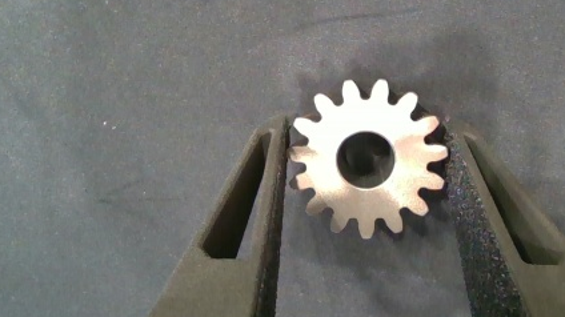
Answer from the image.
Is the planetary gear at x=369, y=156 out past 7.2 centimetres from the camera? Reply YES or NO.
YES
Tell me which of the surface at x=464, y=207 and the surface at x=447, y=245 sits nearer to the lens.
Going with the surface at x=464, y=207.
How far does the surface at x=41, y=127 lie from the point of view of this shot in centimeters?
It's roughly 14.9 centimetres from the lens.
